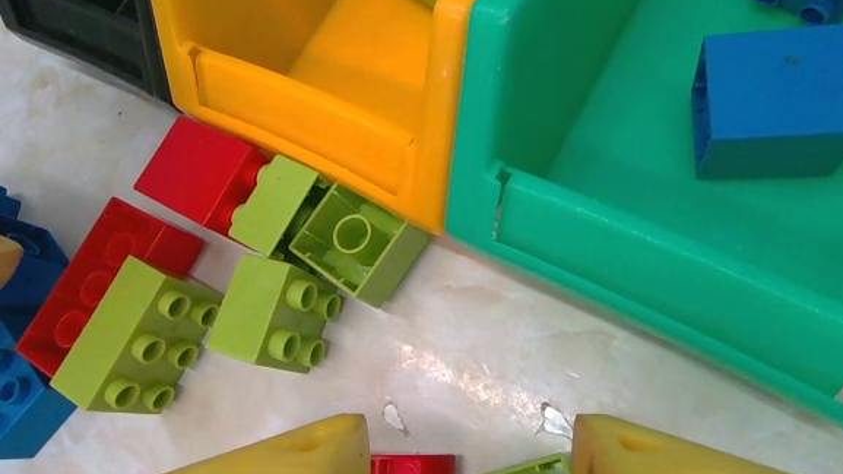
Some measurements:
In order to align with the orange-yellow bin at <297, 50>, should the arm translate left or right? left
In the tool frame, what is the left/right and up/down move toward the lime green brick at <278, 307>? left by 5.8 cm, down by 2.6 cm
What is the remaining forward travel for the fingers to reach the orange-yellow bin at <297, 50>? 17.8 cm
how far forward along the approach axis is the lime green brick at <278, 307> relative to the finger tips 7.8 cm
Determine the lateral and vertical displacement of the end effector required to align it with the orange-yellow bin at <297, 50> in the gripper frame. left by 7.1 cm, up by 3.4 cm
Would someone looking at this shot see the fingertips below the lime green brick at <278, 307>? yes
